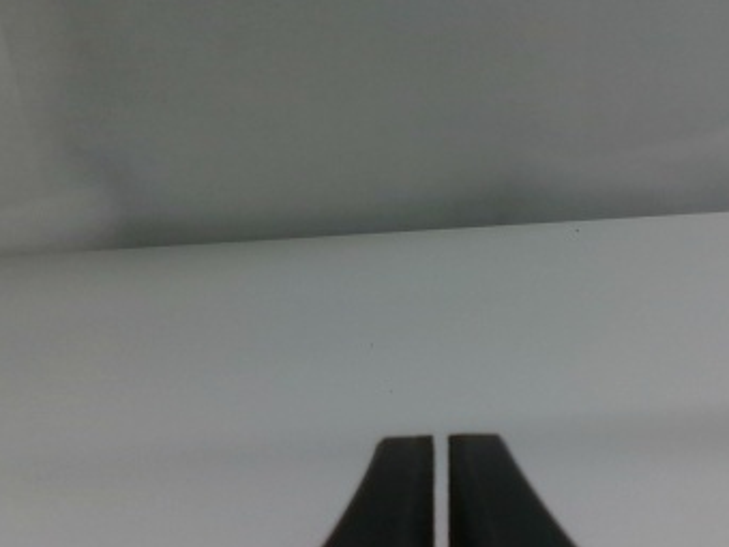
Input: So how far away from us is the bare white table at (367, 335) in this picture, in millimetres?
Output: 495 millimetres.
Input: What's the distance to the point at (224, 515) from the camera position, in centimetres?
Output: 39.2 centimetres.
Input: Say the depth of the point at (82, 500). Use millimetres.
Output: 411 millimetres.
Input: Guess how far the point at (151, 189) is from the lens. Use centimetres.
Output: 60.5 centimetres.
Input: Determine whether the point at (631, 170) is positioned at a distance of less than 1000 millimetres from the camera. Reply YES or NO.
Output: YES.
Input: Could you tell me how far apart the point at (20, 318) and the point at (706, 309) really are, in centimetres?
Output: 37.0 centimetres.
